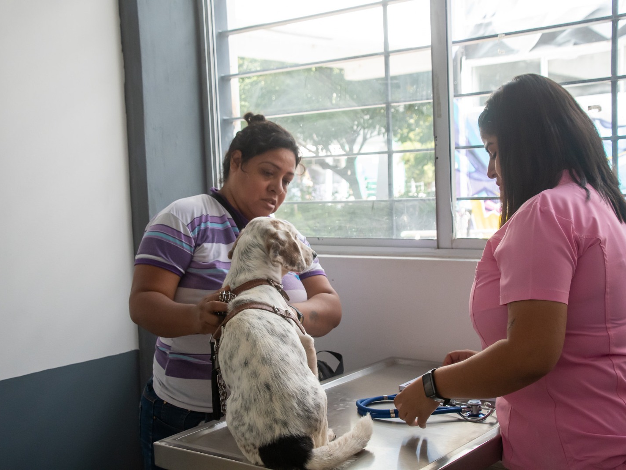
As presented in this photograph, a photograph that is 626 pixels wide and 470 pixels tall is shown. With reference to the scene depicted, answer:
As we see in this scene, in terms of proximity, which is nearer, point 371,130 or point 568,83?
point 568,83

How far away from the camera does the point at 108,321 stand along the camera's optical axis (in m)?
2.63

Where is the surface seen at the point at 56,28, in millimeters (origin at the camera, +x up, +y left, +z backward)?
(880, 1097, -2465)

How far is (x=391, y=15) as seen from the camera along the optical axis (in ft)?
8.36

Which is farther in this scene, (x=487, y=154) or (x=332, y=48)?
(x=332, y=48)

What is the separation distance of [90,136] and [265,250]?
1403mm

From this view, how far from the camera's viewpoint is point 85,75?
8.43 ft

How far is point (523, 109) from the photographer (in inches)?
50.2

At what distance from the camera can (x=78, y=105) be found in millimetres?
2542

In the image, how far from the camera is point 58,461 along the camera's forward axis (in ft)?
7.96

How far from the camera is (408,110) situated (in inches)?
98.9

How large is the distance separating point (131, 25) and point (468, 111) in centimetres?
160

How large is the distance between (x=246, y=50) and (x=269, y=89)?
257 millimetres

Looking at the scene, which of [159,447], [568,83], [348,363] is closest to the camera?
[159,447]

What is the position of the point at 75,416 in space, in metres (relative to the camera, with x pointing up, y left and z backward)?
(-0.79, 1.03, -2.49)

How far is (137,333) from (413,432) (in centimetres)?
165

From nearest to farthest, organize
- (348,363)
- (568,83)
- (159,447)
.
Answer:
(159,447)
(568,83)
(348,363)

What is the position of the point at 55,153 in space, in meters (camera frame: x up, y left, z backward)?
(0.35, 1.09, -2.44)

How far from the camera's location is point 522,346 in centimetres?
109

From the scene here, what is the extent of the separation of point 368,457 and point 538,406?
0.41m

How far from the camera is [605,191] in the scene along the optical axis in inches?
49.4

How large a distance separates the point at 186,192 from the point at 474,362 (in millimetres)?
2047
